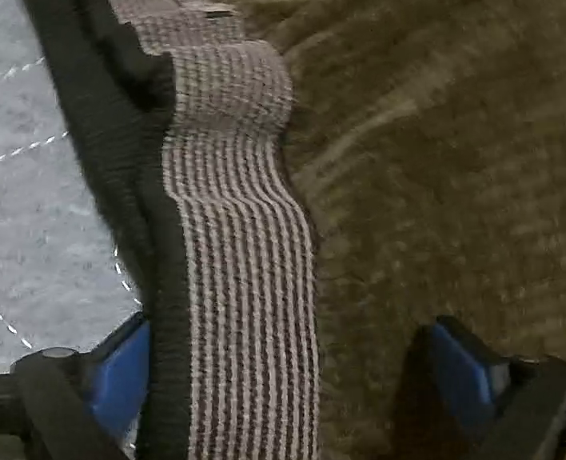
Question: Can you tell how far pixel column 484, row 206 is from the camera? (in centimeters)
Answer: ~17.0 centimeters

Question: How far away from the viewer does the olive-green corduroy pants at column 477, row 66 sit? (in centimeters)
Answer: ~18.0 centimeters

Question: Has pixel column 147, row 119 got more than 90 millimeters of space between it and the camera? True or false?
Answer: true

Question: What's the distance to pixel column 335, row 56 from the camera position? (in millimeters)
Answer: ~185 millimeters

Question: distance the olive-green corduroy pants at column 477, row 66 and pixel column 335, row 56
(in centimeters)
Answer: ~4.6 centimeters

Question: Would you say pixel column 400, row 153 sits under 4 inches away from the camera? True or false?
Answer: false

